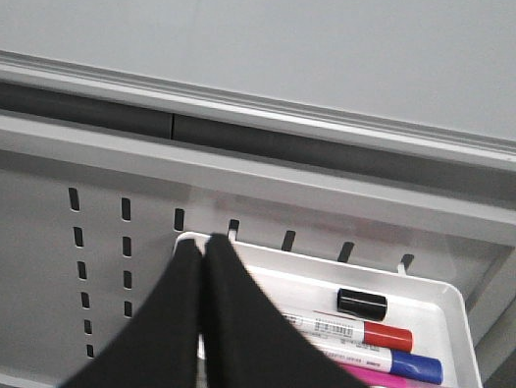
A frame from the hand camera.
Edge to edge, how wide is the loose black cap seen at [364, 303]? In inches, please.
The breadth of the loose black cap seen at [364, 303] is about 0.7 in.
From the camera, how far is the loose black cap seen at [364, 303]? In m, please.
The camera sees the loose black cap seen at [364, 303] at a depth of 0.336 m.
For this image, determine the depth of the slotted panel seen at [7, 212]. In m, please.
The distance from the camera to the slotted panel seen at [7, 212] is 0.381 m.
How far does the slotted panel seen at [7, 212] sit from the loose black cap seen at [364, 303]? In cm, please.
distance from the loose black cap seen at [364, 303] to the slotted panel seen at [7, 212] is roughly 27.6 cm
